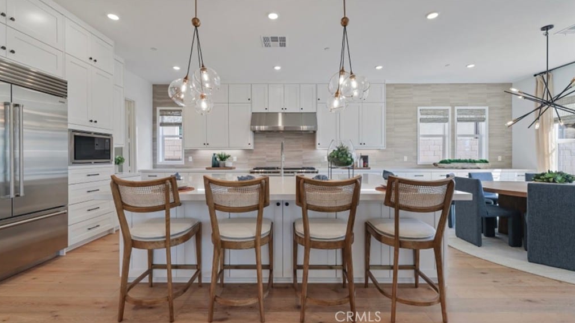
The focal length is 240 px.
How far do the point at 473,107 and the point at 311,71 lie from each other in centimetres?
379

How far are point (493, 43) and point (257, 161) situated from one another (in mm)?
4458

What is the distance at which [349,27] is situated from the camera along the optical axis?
3.01m

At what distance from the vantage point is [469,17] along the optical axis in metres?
2.83

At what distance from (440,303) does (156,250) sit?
90.8 inches

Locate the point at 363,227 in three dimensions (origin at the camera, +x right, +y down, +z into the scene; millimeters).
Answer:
(655, 569, 2094)

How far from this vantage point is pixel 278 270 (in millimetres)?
2105

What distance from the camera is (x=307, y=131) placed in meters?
5.26

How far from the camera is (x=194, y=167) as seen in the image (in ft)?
17.8

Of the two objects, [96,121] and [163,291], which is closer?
[163,291]

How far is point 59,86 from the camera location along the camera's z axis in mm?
2639

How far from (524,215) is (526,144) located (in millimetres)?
3090

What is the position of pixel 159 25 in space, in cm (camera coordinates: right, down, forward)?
(-156, -166, 294)

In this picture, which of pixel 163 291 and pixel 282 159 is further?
pixel 282 159

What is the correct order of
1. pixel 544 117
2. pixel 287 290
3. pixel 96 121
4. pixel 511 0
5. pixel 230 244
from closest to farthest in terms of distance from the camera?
pixel 230 244 < pixel 287 290 < pixel 511 0 < pixel 96 121 < pixel 544 117

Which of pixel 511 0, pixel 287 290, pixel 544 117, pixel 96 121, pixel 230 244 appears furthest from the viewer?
pixel 544 117

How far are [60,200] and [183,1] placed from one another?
2519 mm

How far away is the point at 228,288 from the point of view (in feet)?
6.80

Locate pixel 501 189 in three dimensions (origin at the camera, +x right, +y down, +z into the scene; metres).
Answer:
(2.54, 0.33, 2.89)

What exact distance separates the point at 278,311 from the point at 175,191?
1.14 meters

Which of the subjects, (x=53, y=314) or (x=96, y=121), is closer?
(x=53, y=314)

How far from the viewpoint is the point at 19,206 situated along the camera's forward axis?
7.27 ft

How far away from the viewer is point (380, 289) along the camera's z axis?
1.79m
